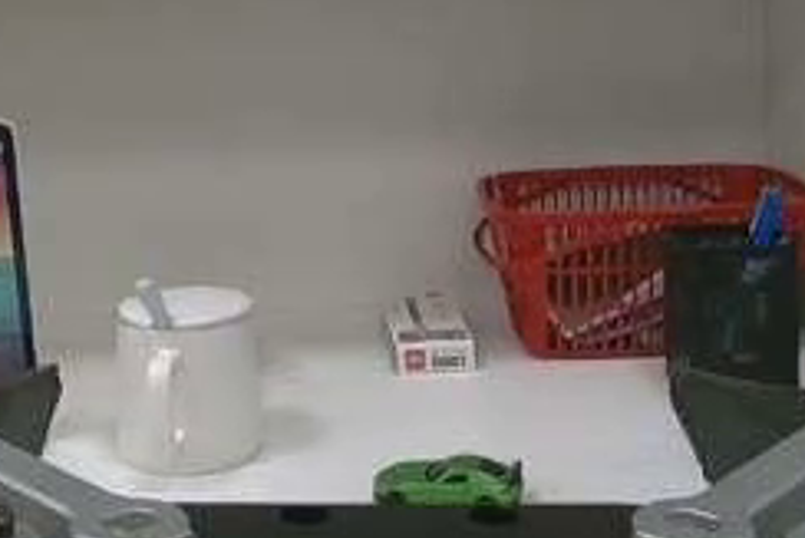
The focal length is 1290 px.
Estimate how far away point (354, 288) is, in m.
1.126
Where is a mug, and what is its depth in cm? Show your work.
Position in the image: (193, 374)
Edges: (188, 288), (188, 473)
Span in the image = 473 - 288 = 185 px
Actual span ~ 11.2 cm
Distance from the camera = focal length * actual span / span in the image = 1290 * 11.2 / 185 = 78.1 cm
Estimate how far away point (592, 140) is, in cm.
110.3
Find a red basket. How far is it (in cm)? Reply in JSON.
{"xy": [572, 235], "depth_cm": 92.8}
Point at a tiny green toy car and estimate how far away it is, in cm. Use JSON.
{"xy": [486, 473], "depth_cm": 71.7}
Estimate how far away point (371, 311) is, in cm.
110.4
